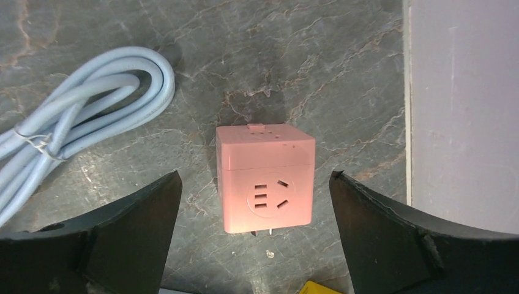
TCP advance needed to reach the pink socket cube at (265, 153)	16 mm
